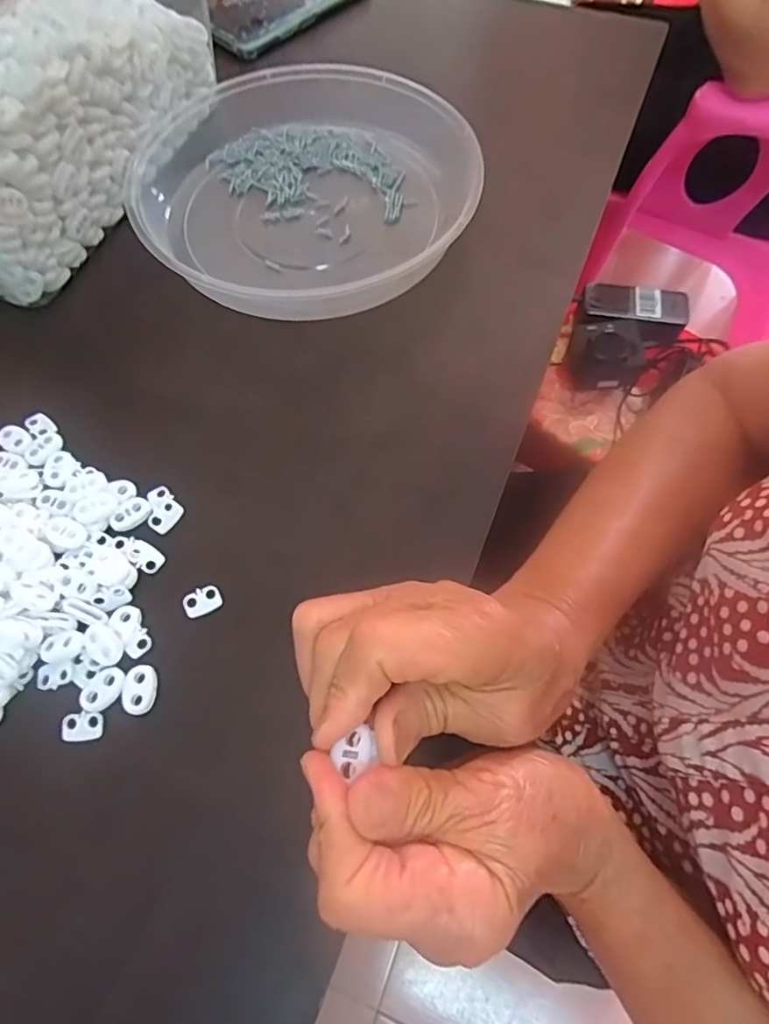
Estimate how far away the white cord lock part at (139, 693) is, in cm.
27.1
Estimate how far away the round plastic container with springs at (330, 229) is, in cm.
39.5
